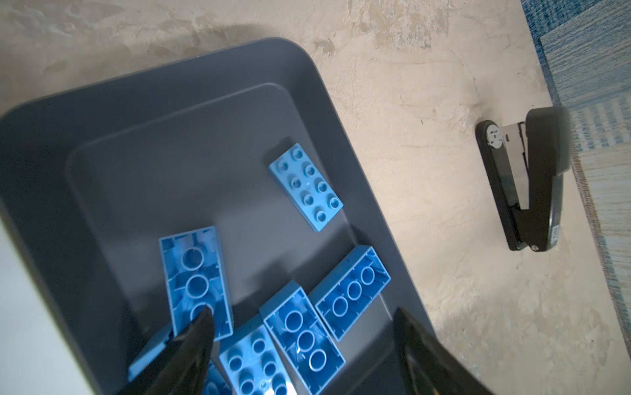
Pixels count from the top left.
Centering the claw on the dark grey tray near (x=171, y=137) means moving it 9.5 centimetres to the left and 4.8 centimetres up.
Moving straight along its axis, the tool tip reaches the level of the dark grey tray near (x=171, y=137) after 10.1 centimetres.
